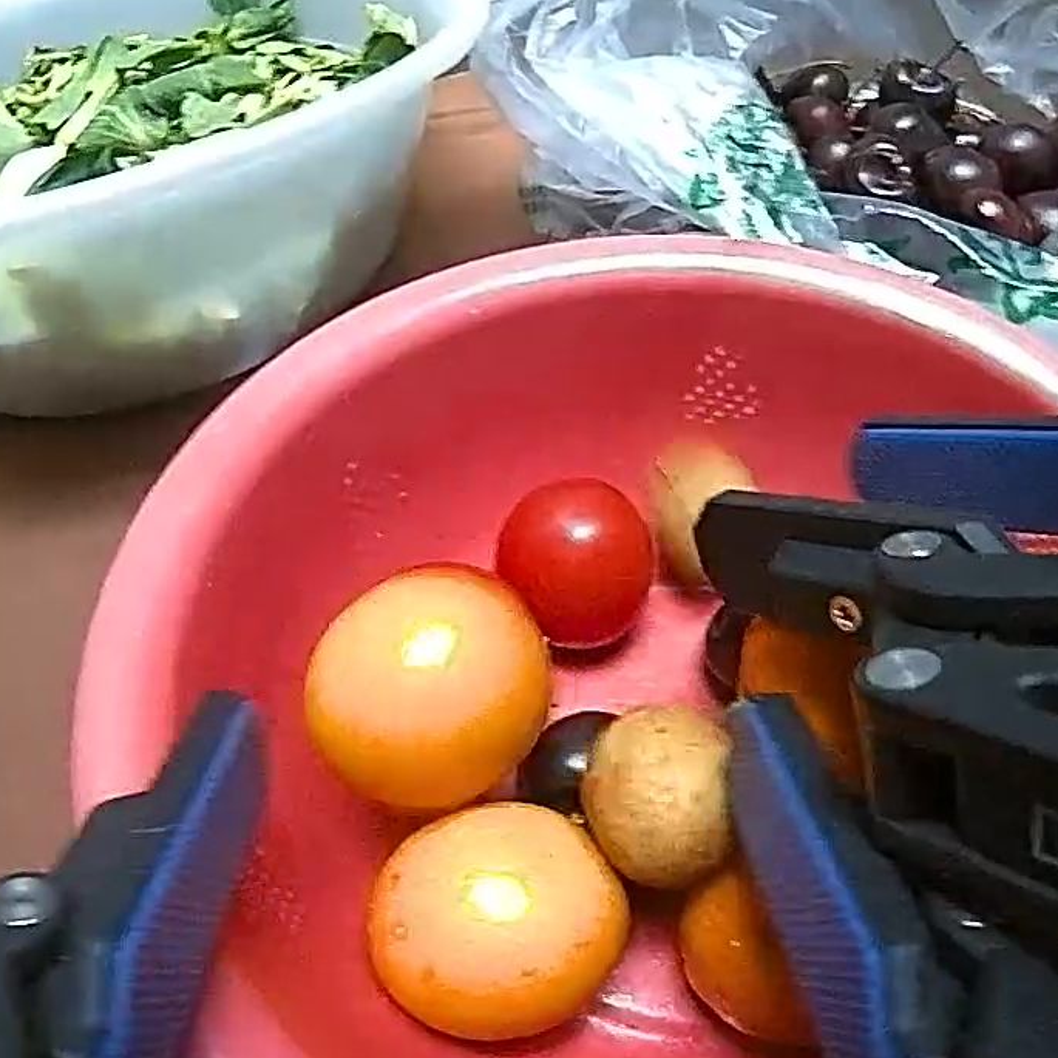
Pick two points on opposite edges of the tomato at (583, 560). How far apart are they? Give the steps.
Actual size ≈ 3.2 cm
Edge pixels: (530, 493), (633, 624)
Apparent size = √((633 - 530)² + (624 - 493)²) = 167 px
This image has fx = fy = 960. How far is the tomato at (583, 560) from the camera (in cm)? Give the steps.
Depth = focal length × actual size / apparent size = 960 × 3.2 / 167 = 18.4 cm
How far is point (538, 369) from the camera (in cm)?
18.9
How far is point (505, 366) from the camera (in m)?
0.186
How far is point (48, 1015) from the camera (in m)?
0.064
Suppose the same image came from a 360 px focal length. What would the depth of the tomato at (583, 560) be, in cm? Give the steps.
Depth = focal length × actual size / apparent size = 360 × 3.2 / 167 = 6.9 cm
